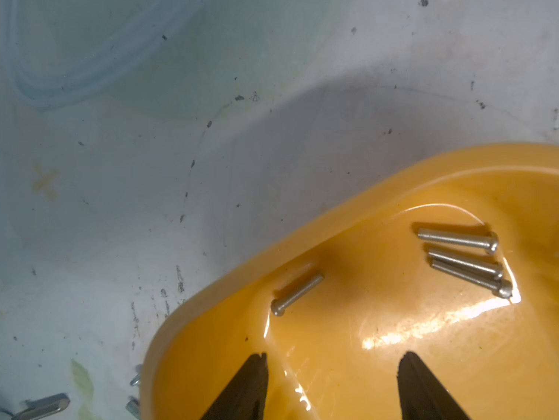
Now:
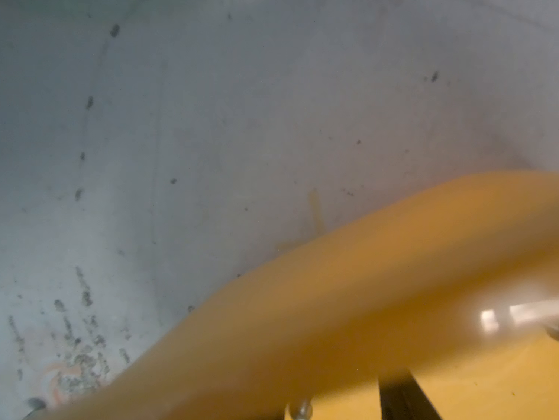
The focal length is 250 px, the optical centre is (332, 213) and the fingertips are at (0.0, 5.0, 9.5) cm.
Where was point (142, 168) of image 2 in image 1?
[220, 199]
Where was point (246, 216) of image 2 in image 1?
[280, 223]
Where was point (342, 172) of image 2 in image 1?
[338, 191]
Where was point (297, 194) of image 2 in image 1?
[311, 207]
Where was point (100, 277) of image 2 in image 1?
[190, 272]
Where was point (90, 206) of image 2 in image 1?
[188, 224]
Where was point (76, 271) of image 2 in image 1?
[176, 268]
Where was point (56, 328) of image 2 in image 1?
[159, 310]
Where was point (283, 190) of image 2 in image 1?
[303, 205]
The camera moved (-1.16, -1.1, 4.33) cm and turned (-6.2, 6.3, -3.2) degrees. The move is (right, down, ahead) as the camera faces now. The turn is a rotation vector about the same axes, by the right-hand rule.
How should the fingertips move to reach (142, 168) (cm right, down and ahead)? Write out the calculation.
Same point in image 1: (220, 199)
Lens distortion: small
Corrected for the turn = (220, 199) rotated by (6.2, -6.3, 3.2) degrees = (185, 162)
Disparity in x = 185 - 142 = 43 px
Pixels from centre = 185 - 332 = -147 px
Depth = (focal length * move right - pixels from centre * move ahead) / disparity = (250 * (-1.16) - (-147) * 4.33) / 43 = (-290 - (-636.51)) / 43 = 346.51 / 43 = 8.1 cm
Right of the camera = (x - centre x) * depth / focal length = (142 - 332) * 8.1 / 250 = -6.2 cm
Down from the camera = (y - centre y) * depth / focal length = (168 - 213) * 8.1 / 250 = -1.5 cm
Offset = (right, down, depth) - fingertips = (-6.2, -1.5, 8.1) - (0.0, 5.0, 9.5) = (-6.2, -6.5, -1.4) cm
Would the fingertips close on that exact spot? no
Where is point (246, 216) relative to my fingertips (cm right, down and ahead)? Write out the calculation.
Same point in image 1: (280, 223)
Lens distortion: small
Corrected for the turn = (280, 223) rotated by (6.2, -6.3, 3.2) degrees = (251, 192)
Disparity in y = 192 - 216 = -24 px
Pixels from centre = 192 - 213 = -21 px
Depth = (focal length * move down - pixels from centre * move ahead) / disparity = (250 * (-1.1) - (-21) * 4.33) / (-24) = (-275 - (-90.93)) / (-24) = -184.07 / (-24) = 7.7 cm
Right of the camera = (x - centre x) * depth / focal length = (246 - 332) * 7.7 / 250 = -2.6 cm
Down from the camera = (y - centre y) * depth / focal length = (216 - 213) * 7.7 / 250 = 0.1 cm
Offset = (right, down, depth) - fingertips = (-2.6, 0.1, 7.7) - (0.0, 5.0, 9.5) = (-2.6, -4.9, -1.8) cm
Would the fingertips close on that exact spot? no
